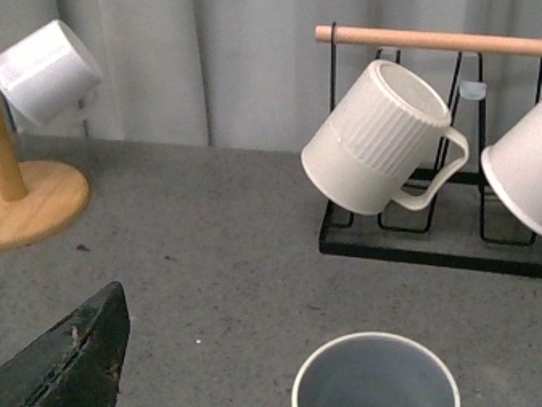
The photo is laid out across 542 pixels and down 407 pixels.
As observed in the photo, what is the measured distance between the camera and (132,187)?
0.648 metres

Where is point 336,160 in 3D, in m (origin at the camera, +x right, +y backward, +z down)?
(0.050, -0.482, -0.033)

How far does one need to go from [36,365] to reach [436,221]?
52.7 centimetres

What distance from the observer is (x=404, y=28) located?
1.999 ft

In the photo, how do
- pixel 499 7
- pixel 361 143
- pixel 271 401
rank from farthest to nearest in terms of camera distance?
pixel 499 7 > pixel 361 143 > pixel 271 401

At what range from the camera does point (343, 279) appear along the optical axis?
524 millimetres

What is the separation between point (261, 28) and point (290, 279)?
0.253 metres

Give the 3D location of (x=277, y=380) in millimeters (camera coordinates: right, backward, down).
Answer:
(5, -445, 119)

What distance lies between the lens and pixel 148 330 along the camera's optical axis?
490mm

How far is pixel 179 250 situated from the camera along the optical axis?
1.858 feet

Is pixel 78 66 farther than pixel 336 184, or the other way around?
pixel 78 66

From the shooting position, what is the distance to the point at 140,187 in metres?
0.647

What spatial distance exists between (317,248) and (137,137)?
0.911ft

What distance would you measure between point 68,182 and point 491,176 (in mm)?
401

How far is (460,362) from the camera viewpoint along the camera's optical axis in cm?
44.7

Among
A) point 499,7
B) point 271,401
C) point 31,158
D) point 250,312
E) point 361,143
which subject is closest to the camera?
point 271,401

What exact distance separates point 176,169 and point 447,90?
0.290 meters

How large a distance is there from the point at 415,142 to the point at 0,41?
1.453 feet

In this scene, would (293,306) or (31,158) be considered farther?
(31,158)

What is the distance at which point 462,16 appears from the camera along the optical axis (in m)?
0.573

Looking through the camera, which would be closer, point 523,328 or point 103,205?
point 523,328

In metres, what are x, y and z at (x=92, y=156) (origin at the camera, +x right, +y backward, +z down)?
(-0.190, -0.702, -0.051)

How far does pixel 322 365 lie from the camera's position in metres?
0.345
